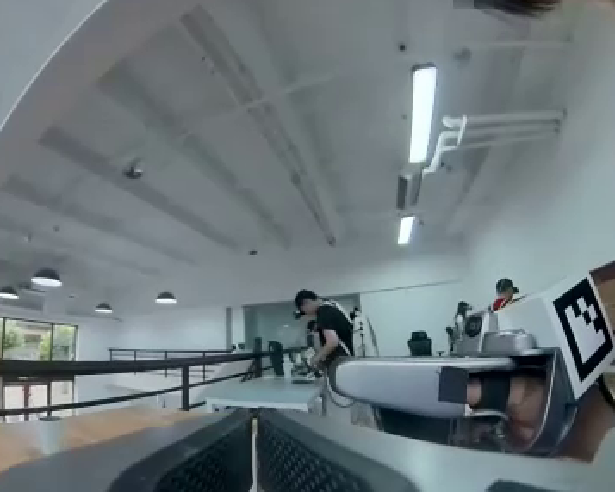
1. how far away is the point at [391, 215] from the camera in this shot
Round it. Write numbers in words.
five hundred twenty-two centimetres
2. What's the depth of the point at [102, 193] in this frame? Round it. Write numbers in words.
three hundred forty-five centimetres
3. How far is the point at [338, 148] from where the picture was taken? Round it. Write numbers in words.
three hundred forty centimetres
4. From where this photo was taken, how far away is the point at [111, 100]? Round it. Write numbers in words.
two hundred fourteen centimetres
5. From where this photo was taken, how far away is the point at [155, 160]? Round it. Write numbers in words.
three hundred eight centimetres
